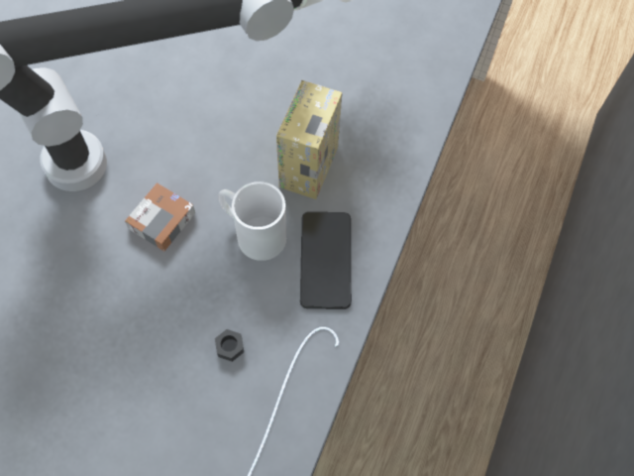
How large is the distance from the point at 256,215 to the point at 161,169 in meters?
0.179

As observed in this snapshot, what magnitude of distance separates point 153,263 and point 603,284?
725 millimetres

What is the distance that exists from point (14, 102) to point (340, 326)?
54.9 centimetres

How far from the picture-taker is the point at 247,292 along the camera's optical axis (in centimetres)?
119.3

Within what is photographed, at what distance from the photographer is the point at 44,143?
3.689ft

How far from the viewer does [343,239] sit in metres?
1.223

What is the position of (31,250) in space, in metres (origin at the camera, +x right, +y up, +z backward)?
(-0.439, -0.019, -1.215)

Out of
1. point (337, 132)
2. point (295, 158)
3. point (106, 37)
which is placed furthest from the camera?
point (337, 132)

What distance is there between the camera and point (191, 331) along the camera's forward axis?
1.166 metres

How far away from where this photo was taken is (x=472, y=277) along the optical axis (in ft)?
6.288

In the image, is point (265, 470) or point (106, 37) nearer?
point (106, 37)

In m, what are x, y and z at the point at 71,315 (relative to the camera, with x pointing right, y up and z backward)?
(-0.364, -0.115, -1.173)

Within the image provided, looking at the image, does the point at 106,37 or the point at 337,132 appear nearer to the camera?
the point at 106,37

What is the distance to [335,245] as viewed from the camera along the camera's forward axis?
3.999ft

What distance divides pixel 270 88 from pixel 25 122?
1.377 feet

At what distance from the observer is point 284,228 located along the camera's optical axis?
46.29 inches

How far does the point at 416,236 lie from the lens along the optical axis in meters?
1.960
